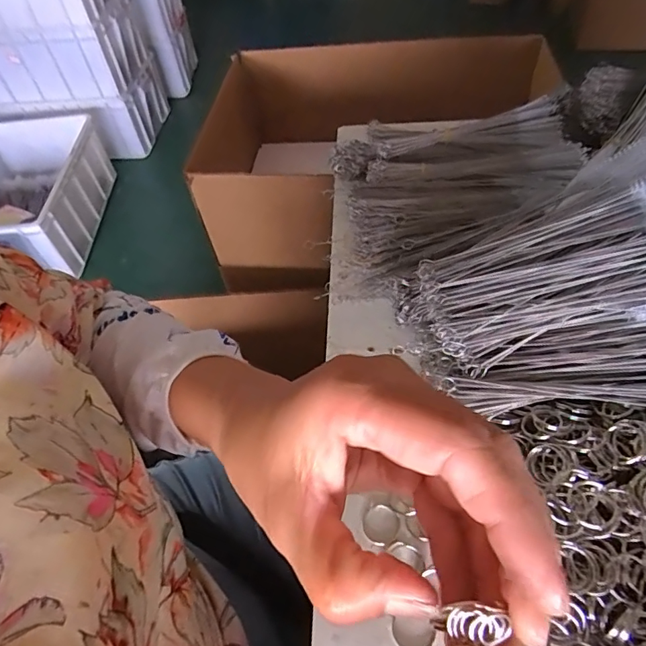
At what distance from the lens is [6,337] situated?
20.1 cm

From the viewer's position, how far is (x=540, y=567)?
110 millimetres

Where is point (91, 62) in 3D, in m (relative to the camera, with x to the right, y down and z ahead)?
(-0.788, -0.887, 1.610)

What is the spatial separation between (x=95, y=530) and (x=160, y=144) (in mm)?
2195

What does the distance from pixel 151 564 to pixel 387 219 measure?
34.6cm

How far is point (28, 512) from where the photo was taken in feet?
0.552

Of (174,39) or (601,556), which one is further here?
(174,39)

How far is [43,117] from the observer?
176.7 cm

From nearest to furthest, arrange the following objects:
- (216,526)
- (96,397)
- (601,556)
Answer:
(96,397)
(601,556)
(216,526)

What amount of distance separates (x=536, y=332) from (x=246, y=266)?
0.633 metres

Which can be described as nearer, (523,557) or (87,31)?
(523,557)

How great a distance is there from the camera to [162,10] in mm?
2004

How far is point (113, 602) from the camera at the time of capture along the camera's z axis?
181 millimetres

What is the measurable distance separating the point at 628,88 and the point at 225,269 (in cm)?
66.0

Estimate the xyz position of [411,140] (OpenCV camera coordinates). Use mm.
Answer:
(95, -196, 507)

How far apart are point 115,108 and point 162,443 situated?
1.847 metres

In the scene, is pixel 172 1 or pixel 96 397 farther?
pixel 172 1

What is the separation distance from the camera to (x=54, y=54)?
158.4 centimetres

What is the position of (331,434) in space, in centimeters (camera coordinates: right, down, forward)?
(0.3, 3.4, 14.4)

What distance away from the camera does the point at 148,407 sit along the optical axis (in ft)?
0.817

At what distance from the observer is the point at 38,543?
0.540ft

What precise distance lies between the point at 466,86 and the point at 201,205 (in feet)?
2.016

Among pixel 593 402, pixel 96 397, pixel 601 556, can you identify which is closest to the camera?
pixel 96 397
